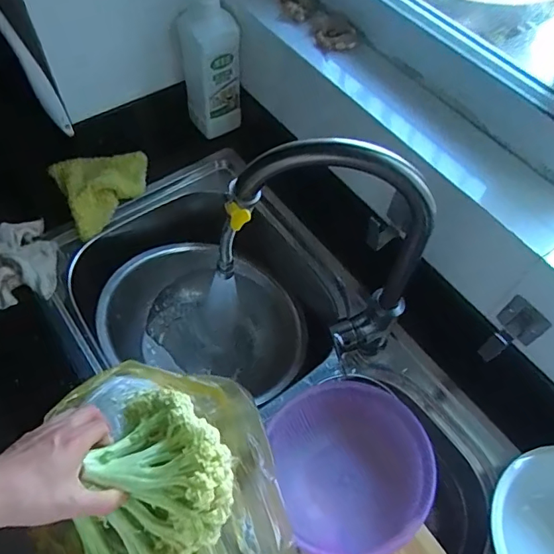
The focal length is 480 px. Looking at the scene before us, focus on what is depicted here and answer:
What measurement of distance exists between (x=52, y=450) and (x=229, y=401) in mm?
245

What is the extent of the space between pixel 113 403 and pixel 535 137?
0.57 metres

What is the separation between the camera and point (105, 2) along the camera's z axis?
674 mm

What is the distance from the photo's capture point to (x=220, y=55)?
0.75m

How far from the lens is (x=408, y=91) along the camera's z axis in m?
0.66

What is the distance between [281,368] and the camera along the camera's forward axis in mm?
812

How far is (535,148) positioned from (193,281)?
0.59m

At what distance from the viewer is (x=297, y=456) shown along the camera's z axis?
2.183 ft

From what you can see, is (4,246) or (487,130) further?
(4,246)

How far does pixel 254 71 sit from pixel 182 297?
41.5 cm

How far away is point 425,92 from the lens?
0.65m

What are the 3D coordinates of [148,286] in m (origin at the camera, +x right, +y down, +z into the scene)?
(-0.236, 0.018, 0.879)

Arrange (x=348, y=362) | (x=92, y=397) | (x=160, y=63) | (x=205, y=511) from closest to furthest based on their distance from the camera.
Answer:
(x=205, y=511) → (x=92, y=397) → (x=348, y=362) → (x=160, y=63)

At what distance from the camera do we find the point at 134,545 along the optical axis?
43.5 centimetres

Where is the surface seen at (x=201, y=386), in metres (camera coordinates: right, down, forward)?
(-0.090, 0.130, 0.570)

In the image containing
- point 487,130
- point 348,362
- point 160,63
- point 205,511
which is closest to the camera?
point 205,511

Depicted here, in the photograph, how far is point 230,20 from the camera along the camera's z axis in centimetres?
71.8

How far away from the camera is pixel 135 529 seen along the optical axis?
1.434 ft

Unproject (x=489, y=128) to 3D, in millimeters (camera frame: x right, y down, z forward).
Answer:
(271, -189, 612)

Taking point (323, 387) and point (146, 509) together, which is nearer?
point (146, 509)

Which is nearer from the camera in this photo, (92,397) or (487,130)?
(92,397)

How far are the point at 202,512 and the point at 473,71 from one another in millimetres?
587

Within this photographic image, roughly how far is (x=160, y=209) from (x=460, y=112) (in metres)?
0.53
